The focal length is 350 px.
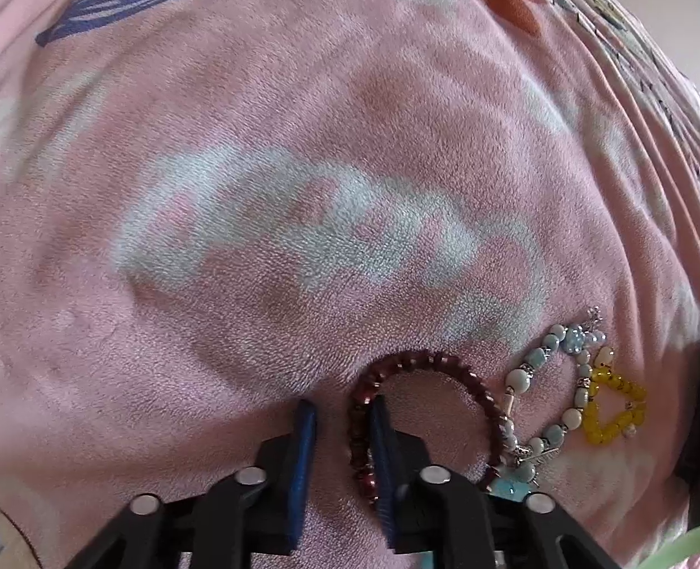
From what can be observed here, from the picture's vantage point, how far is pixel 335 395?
106 mm

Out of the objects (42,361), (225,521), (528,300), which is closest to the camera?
(225,521)

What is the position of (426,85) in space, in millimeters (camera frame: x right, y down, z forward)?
(34, -89, 133)

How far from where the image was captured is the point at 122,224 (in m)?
0.095

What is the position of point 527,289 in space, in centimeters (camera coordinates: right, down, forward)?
(7.2, 0.0, 12.8)

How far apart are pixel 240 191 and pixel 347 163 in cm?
3.8

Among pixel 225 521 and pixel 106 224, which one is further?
pixel 106 224

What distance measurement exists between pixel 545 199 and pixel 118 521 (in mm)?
190

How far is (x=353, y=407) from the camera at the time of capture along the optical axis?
10.5cm

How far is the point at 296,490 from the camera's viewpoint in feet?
0.225

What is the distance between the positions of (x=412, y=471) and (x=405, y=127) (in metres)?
0.120

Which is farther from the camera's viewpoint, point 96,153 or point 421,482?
point 96,153

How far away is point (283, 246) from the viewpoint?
0.107 metres

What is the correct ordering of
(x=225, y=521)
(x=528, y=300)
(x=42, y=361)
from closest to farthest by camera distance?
(x=225, y=521)
(x=42, y=361)
(x=528, y=300)

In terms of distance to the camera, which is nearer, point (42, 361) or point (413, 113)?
point (42, 361)

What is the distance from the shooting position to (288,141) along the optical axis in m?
0.114

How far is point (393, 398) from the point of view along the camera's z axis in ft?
0.362

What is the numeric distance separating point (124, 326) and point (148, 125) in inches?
2.85

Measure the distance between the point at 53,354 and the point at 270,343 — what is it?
79 mm

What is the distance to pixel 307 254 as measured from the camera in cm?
10.9

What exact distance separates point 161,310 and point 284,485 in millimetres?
65

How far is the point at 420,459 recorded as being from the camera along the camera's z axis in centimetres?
8.0

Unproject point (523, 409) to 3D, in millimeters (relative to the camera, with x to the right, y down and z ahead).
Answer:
(72, 49, 122)
